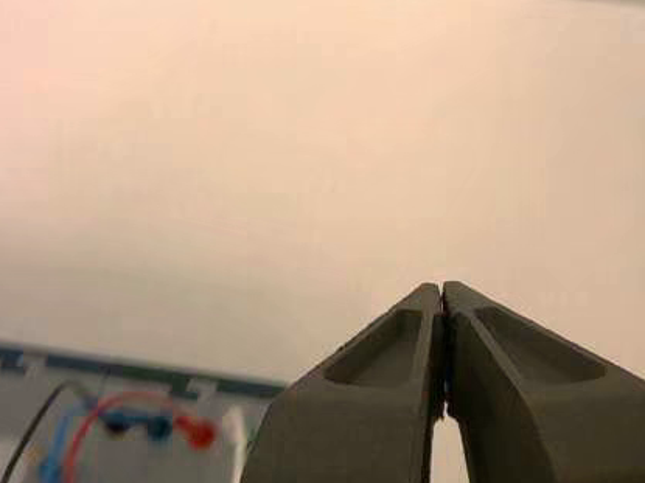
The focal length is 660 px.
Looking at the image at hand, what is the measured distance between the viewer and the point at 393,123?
20.88 inches

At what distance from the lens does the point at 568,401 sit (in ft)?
0.265

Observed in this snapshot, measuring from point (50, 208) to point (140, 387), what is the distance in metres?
0.233

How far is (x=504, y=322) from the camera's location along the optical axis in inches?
4.37

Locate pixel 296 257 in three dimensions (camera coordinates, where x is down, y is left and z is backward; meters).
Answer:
(0.011, 0.017, -0.492)

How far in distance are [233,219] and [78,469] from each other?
210 millimetres

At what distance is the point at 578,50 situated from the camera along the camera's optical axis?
534 mm

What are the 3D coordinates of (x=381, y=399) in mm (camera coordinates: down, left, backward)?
(20, -8, -85)

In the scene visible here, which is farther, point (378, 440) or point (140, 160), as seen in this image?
point (140, 160)

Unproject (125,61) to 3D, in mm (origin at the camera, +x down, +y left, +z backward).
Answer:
(-162, 174, -606)

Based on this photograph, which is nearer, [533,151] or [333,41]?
[533,151]

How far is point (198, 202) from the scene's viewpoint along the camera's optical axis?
0.527m

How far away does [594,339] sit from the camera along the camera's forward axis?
0.427m

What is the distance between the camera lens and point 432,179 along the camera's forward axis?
1.644ft

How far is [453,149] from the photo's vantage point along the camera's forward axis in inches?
20.11

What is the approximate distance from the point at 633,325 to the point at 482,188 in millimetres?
145

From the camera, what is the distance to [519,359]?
0.315 ft

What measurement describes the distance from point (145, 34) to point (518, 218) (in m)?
0.380

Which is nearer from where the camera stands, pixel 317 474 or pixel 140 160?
pixel 317 474

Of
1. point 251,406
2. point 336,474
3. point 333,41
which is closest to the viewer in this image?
point 336,474

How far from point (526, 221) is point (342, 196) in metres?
0.139

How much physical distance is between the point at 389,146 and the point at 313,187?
0.069m

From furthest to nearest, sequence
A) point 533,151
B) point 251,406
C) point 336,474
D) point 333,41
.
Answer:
point 333,41 → point 533,151 → point 251,406 → point 336,474
